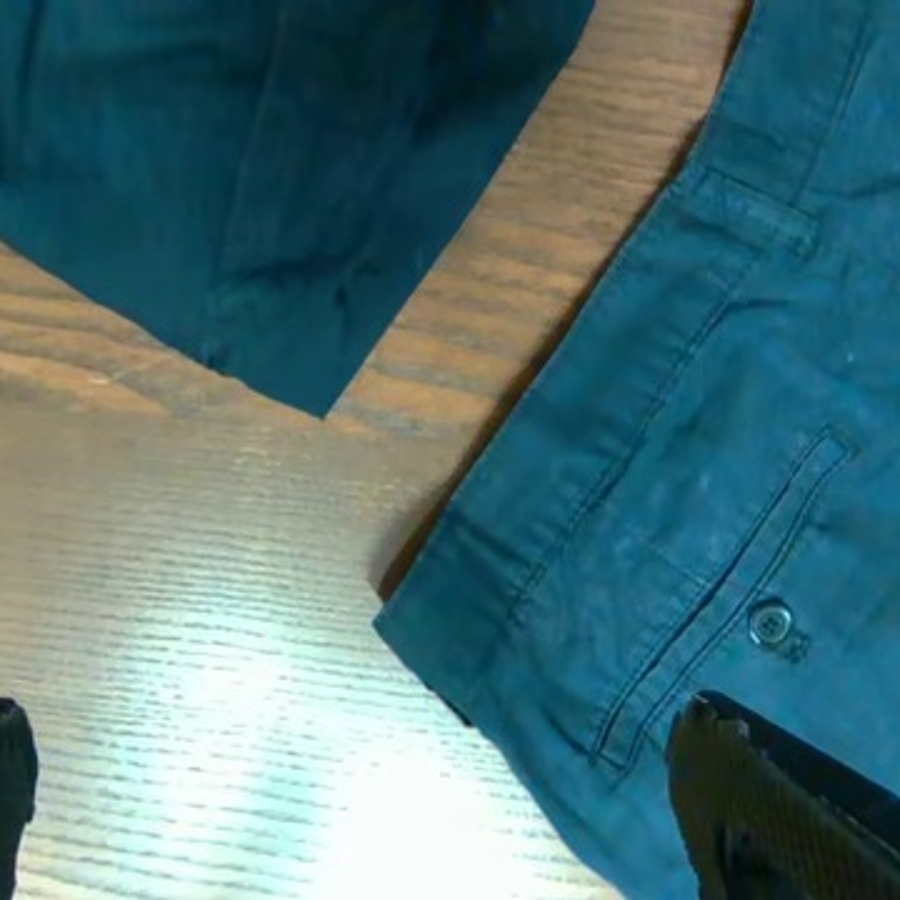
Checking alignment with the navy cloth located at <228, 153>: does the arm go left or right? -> Left for the navy cloth located at <228, 153>.
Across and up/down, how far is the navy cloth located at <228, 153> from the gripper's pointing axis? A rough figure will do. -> The gripper should go 4 centimetres to the left and 5 centimetres up.
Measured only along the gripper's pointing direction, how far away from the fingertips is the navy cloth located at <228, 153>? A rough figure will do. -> 19 centimetres from the fingertips.
